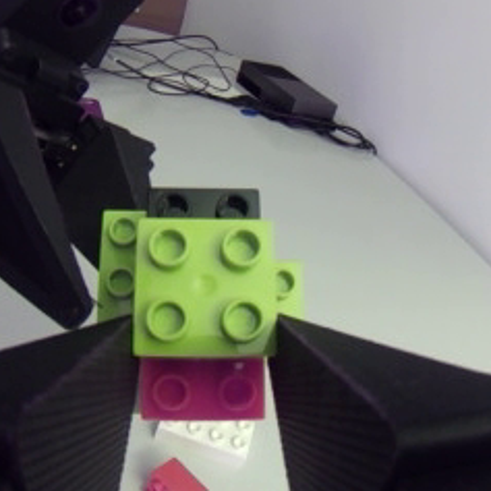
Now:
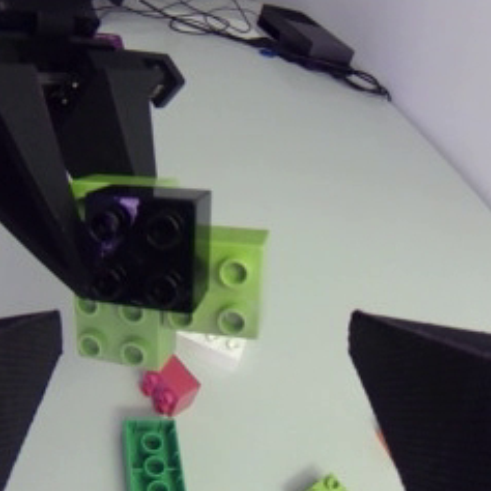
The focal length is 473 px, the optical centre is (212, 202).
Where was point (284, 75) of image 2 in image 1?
[267, 134]
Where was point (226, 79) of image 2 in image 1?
[208, 141]
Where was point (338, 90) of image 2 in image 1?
[323, 146]
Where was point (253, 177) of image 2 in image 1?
hidden
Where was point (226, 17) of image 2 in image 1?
[205, 75]
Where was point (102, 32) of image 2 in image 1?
[86, 96]
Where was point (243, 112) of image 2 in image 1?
[229, 179]
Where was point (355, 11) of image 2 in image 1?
[335, 63]
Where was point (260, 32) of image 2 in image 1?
[240, 89]
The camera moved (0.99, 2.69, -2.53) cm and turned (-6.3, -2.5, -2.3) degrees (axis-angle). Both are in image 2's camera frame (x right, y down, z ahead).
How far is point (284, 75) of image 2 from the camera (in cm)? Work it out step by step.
Match in image 1: (267, 134)
Lens distortion: small
Corrected for the turn = (267, 134) rotated by (6.3, 2.5, 2.3) degrees = (293, 82)
Disparity in x = 293 - 284 = 9 px, too small to triangulate
Depth by eye ≈ 84.6 cm
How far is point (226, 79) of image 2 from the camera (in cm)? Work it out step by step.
Match in image 1: (208, 141)
Lens distortion: small
Corrected for the turn = (208, 141) rotated by (6.3, 2.5, 2.3) degrees = (232, 87)
Disparity in y = 87 - 79 = 8 px, too small to triangulate
Depth by eye ≈ 75.9 cm
